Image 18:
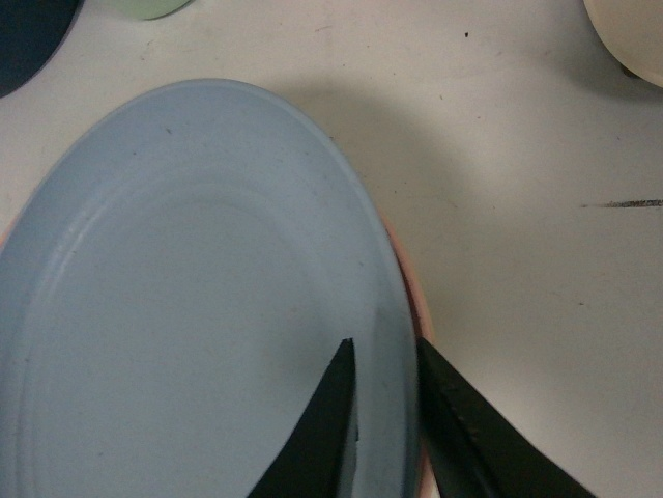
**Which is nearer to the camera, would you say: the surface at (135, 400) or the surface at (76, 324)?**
surface at (135, 400)

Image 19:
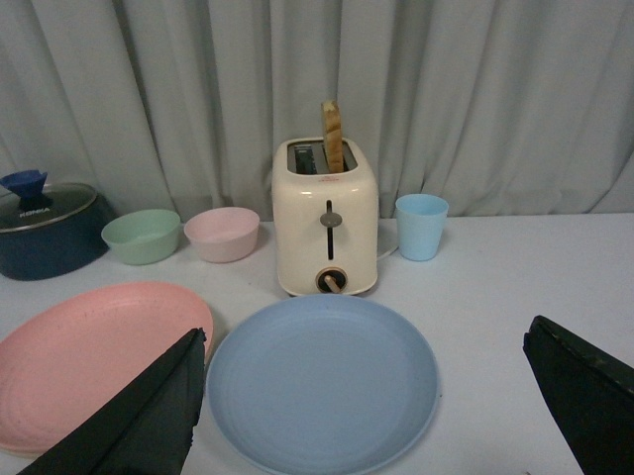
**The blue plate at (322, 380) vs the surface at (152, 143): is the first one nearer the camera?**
Yes.

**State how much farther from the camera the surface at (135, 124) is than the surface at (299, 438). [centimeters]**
25.3

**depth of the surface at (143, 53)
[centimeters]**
55.8

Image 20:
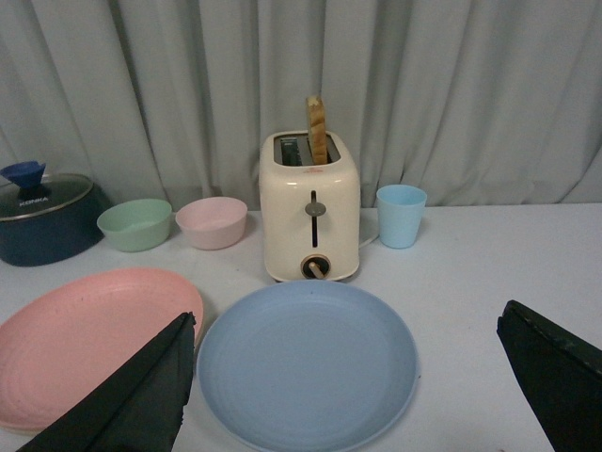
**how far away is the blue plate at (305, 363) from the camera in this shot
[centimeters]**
40.2

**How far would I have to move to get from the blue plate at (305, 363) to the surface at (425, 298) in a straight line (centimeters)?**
19.2

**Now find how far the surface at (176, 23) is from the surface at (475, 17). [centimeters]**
42.2

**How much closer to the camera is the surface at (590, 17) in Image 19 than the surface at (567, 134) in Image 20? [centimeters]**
10.0

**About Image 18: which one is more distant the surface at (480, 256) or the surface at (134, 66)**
surface at (134, 66)

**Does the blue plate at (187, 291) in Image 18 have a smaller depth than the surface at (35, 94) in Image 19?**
Yes.

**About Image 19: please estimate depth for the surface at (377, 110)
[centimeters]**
57.5

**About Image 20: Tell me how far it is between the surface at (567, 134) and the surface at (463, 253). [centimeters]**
28.3

